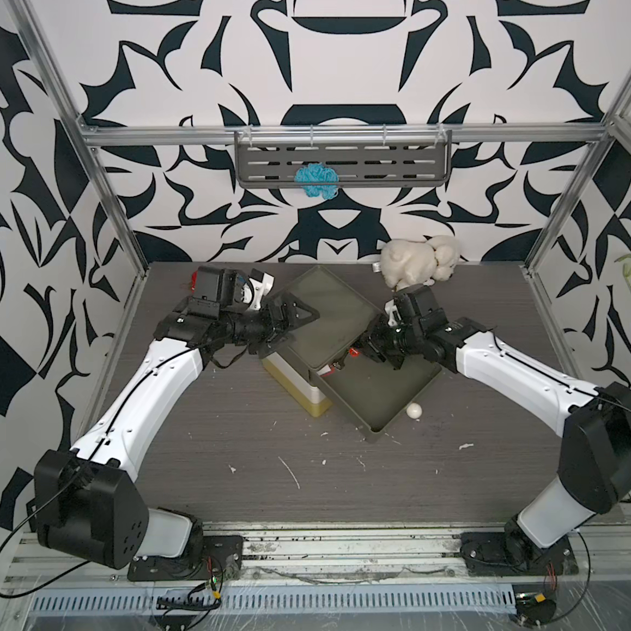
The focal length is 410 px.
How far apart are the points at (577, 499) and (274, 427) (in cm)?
59.0
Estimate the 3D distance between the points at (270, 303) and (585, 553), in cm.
69.3
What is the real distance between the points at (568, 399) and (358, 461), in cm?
48.7
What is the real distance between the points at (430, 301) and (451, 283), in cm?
53.7
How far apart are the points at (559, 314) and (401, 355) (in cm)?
67.6
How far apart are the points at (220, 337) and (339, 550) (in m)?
0.470
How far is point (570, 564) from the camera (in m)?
0.742
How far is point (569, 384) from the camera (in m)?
0.495
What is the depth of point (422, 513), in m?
0.807
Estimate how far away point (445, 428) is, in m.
0.914
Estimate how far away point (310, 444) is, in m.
0.898
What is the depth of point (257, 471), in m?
0.849
